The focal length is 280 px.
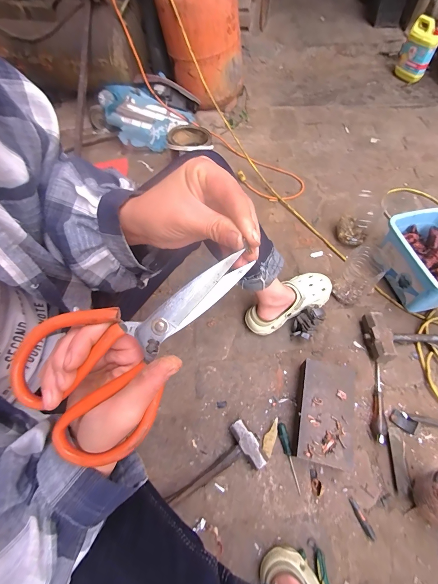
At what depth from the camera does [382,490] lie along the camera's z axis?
61.0cm

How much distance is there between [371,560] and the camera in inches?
21.76

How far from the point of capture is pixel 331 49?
1421 millimetres

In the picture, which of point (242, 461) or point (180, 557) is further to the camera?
point (242, 461)

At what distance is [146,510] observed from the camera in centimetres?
28.8

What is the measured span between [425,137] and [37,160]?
151.7 cm

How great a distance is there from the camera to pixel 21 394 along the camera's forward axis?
8.30 inches

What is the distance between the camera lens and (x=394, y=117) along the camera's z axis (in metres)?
1.305

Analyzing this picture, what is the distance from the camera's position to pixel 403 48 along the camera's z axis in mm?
1372

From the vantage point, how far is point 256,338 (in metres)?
0.802

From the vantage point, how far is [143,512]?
0.285 meters

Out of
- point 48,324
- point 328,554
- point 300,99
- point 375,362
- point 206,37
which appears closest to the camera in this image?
point 48,324

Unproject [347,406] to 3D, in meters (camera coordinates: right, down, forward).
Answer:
(0.294, 0.262, 0.644)

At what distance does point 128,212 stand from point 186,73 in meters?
1.226

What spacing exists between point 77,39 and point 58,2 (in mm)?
114

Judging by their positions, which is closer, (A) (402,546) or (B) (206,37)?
(A) (402,546)

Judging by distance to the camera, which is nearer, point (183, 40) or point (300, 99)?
point (183, 40)

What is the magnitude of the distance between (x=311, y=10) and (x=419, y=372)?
208.3cm

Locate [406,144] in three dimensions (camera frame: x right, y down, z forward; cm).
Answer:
(79.9, -62.9, 120.1)

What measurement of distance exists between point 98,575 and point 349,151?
144.2 cm

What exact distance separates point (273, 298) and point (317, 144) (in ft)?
2.887

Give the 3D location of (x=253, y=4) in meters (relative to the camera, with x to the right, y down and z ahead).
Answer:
(0.158, -1.334, 1.306)

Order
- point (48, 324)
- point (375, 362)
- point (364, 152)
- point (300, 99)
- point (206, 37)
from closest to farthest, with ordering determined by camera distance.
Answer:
point (48, 324), point (375, 362), point (206, 37), point (364, 152), point (300, 99)
